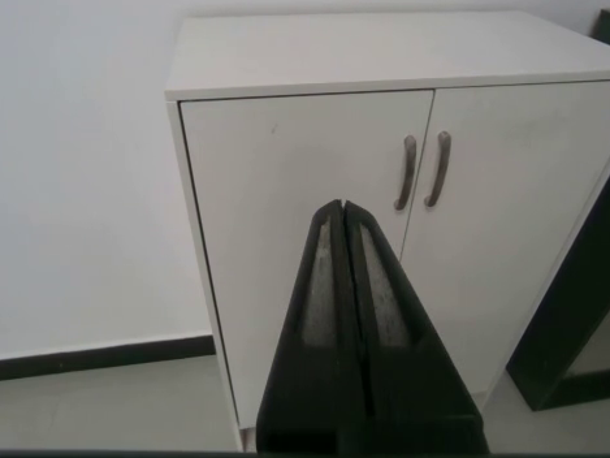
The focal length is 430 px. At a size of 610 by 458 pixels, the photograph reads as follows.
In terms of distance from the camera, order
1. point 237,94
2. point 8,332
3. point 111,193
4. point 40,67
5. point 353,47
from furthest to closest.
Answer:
point 8,332 → point 111,193 → point 40,67 → point 353,47 → point 237,94

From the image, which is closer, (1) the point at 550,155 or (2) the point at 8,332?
(1) the point at 550,155

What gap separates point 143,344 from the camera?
0.75 meters

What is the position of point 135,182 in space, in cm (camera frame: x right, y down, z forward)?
(-22.1, -6.0, 56.3)

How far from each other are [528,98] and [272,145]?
0.21 meters

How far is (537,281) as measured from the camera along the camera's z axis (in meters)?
0.49

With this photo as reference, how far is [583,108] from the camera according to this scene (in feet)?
1.16

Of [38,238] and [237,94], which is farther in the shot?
[38,238]

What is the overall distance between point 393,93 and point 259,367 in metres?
0.34

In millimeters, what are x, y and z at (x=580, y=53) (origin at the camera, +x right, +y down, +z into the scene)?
(237, -150, 367)

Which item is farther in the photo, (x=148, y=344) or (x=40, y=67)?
(x=148, y=344)

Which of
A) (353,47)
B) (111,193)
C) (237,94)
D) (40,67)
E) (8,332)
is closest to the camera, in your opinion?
(237,94)

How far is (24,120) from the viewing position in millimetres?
495

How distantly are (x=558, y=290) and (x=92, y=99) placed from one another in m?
0.67

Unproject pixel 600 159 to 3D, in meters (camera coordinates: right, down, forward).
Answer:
(0.273, -0.064, 0.394)

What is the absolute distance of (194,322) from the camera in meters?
0.75

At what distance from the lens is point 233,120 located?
11.82 inches

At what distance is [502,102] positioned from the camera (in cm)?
33.6

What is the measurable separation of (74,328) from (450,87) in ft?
2.25

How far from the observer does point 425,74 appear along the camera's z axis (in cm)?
31.7

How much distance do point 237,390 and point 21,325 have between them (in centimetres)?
41.3

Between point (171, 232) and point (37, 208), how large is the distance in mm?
171

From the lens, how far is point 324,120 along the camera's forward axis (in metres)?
0.32
